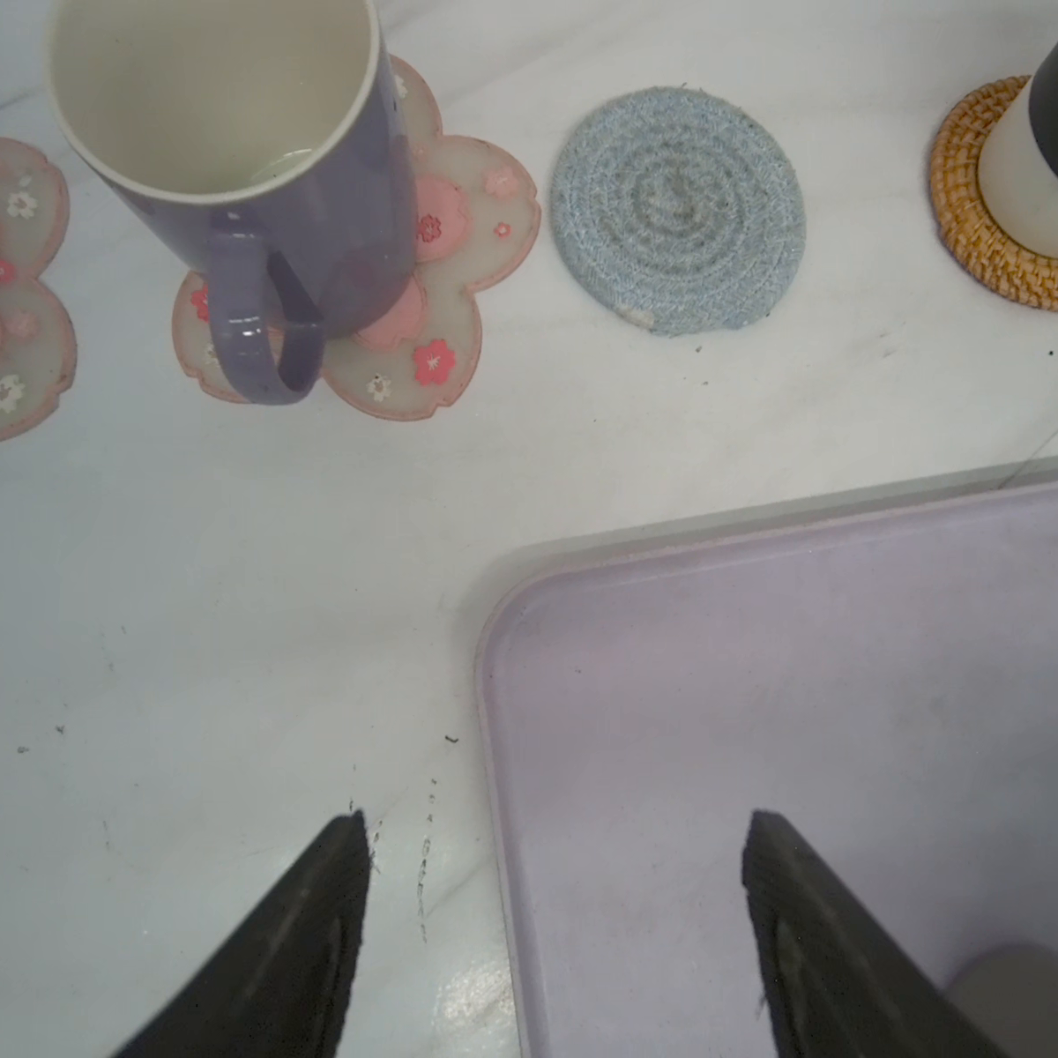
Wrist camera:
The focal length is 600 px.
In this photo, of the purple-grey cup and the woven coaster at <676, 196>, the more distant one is the woven coaster.
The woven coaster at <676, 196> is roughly 4 inches across.
